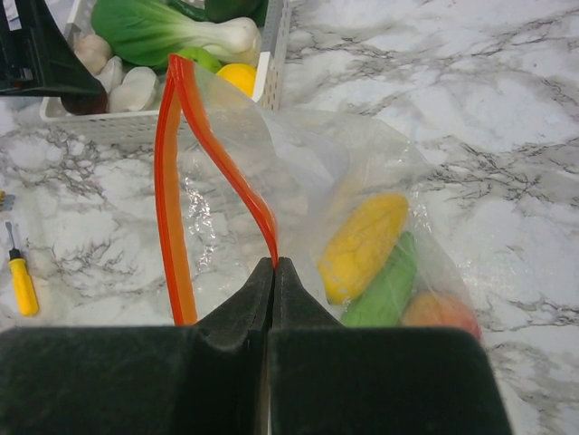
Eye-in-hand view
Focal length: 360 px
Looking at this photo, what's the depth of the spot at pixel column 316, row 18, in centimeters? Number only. 45.8
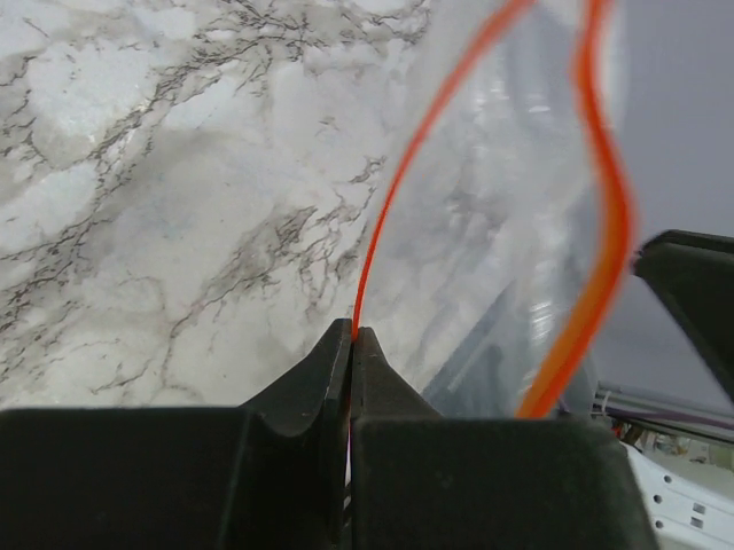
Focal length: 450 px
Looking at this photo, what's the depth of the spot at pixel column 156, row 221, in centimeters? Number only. 26.4
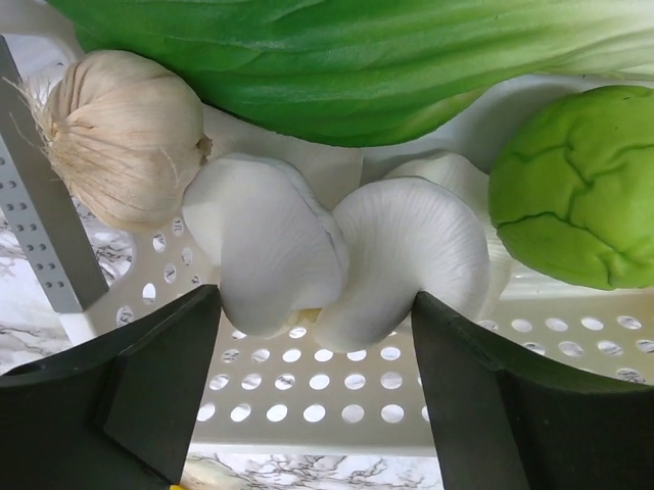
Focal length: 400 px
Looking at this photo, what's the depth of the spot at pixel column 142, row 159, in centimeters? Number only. 11.0
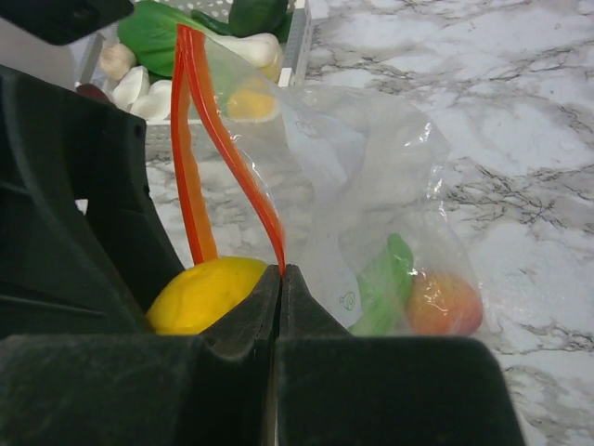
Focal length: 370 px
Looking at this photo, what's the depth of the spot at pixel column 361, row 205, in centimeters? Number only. 35.4
